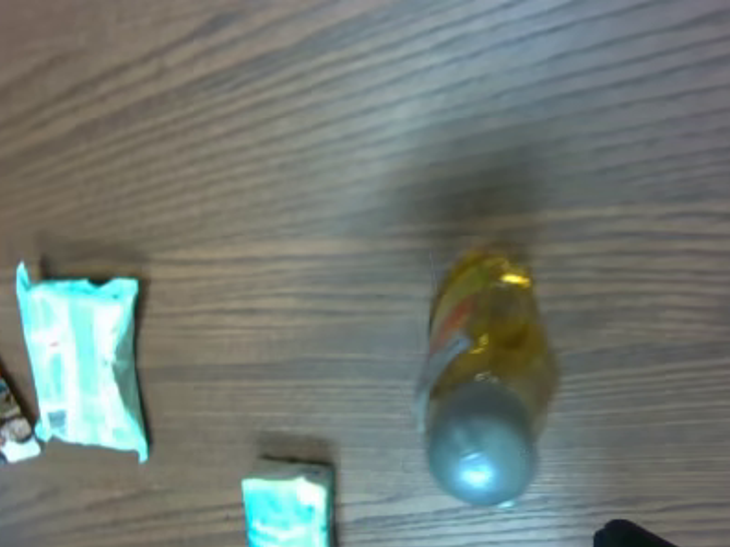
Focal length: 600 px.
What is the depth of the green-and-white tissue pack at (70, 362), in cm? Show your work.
Real size ≈ 6.5 cm
Opposite edges: (32, 365), (133, 359)
Apparent size = √((133 − 32)² + (365 − 359)²) = 101 px
Distance from the camera = focal length × real size ÷ apparent size = 600 × 6.5 ÷ 101 = 38.6 cm
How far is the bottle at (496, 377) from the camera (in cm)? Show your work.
Real size ≈ 4.3 cm
Opposite edges: (427, 366), (554, 388)
Apparent size = √((554 − 427)² + (388 − 366)²) = 129 px
Distance from the camera = focal length × real size ÷ apparent size = 600 × 4.3 ÷ 129 = 20.0 cm
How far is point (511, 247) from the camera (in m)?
0.305
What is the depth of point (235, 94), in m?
0.318
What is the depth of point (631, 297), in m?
0.296
